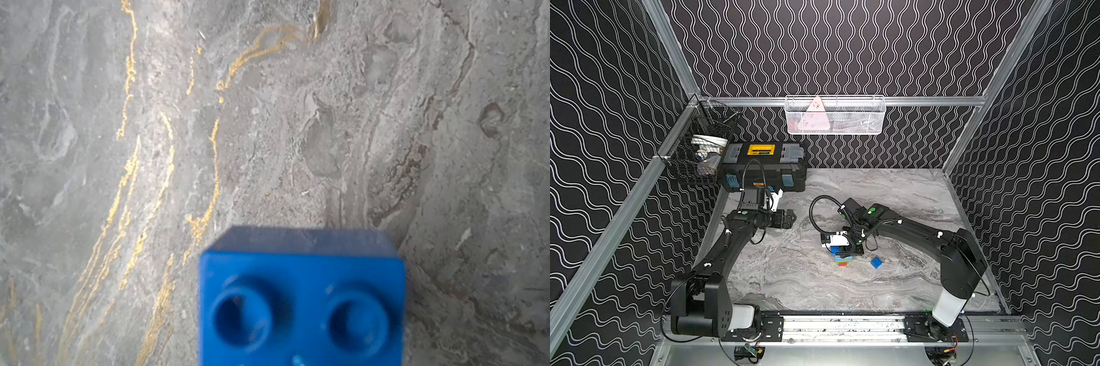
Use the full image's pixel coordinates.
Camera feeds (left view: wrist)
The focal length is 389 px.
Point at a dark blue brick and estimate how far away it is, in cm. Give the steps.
Location: (304, 348)
Opposite edges: (198, 352), (401, 357)
Apparent size = √((401 - 198)² + (357 - 352)²) = 203 px
True size ≈ 3.2 cm
Distance from the camera = focal length · true size / apparent size = 389 · 3.2 / 203 = 6.1 cm
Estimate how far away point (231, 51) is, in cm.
18.1
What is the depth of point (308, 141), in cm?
18.2
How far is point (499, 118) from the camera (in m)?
0.178
